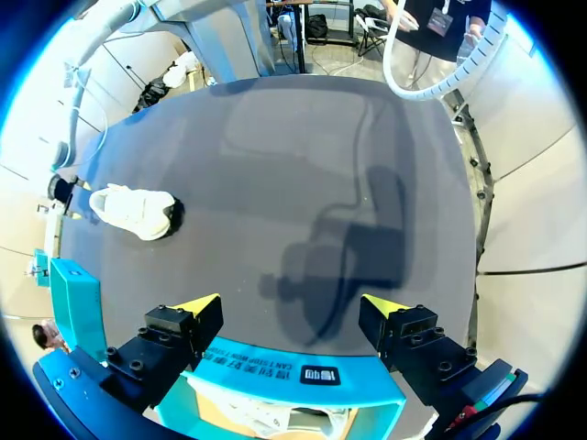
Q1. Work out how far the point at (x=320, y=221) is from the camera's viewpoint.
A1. 32.9 cm

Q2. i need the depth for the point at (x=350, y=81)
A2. 39.2 cm

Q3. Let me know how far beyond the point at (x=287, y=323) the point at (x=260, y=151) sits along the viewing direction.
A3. 7.1 cm

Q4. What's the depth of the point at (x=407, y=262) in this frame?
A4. 29.7 cm

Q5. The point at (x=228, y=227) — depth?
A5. 34.5 cm

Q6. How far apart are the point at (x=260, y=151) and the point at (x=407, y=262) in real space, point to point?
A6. 35.2 cm

